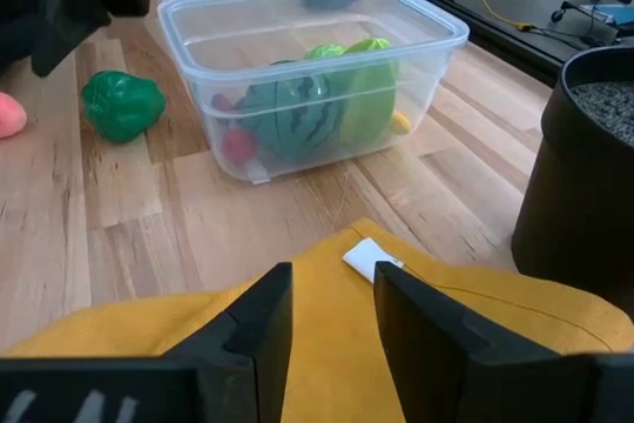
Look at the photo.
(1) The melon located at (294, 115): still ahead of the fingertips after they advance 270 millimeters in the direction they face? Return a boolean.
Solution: false
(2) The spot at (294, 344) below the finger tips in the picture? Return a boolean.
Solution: true
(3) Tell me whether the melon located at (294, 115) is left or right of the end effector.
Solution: left
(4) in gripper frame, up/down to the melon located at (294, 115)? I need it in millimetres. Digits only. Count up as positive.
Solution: +31
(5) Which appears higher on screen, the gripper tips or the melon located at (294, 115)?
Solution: the melon located at (294, 115)
